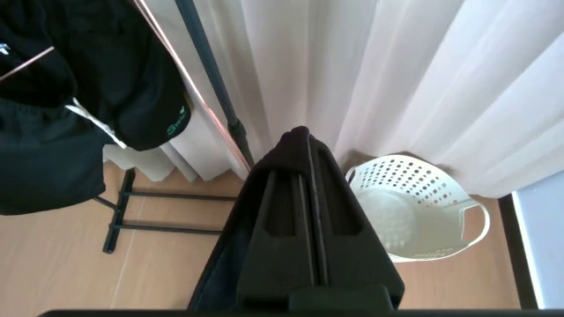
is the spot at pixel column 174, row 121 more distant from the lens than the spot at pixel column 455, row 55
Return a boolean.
true
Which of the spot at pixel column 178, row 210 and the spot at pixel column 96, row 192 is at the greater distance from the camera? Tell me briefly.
That would be the spot at pixel column 178, row 210.
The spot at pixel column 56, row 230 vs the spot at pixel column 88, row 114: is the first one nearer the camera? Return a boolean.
false
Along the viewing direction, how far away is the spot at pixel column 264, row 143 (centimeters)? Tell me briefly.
Around 103.0 centimetres.
